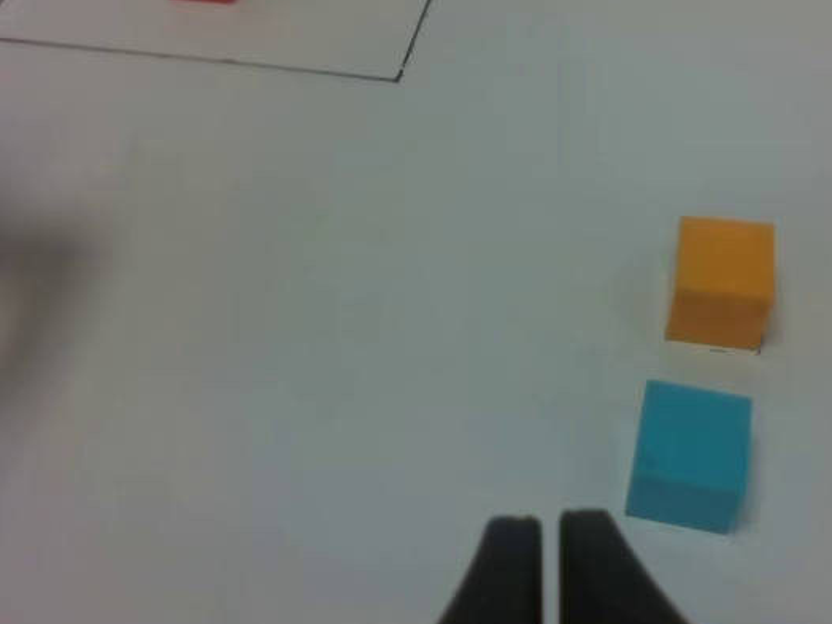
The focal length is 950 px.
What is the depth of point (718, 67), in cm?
52.7
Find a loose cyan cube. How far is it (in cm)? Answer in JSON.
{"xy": [689, 454], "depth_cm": 35.2}
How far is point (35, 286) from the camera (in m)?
0.442
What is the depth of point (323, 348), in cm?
42.1
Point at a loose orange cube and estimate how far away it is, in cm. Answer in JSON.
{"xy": [724, 277], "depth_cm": 39.6}
